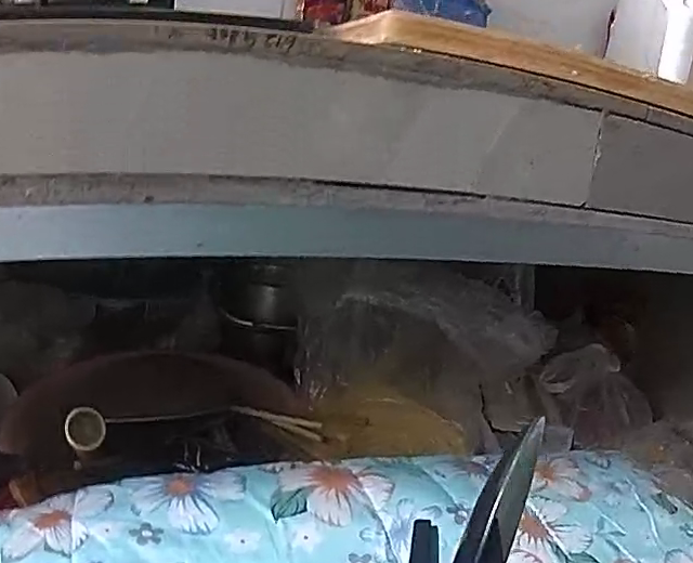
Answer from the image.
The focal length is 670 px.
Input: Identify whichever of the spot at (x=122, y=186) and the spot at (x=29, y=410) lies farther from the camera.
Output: spot at (x=29, y=410)
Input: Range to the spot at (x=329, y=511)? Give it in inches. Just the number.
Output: 14.1
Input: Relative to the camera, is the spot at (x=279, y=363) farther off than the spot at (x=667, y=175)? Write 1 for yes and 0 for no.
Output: 1
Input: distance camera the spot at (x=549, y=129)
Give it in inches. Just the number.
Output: 13.1
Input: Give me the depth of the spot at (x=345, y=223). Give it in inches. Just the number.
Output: 13.9
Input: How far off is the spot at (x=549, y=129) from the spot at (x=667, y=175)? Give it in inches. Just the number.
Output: 3.7
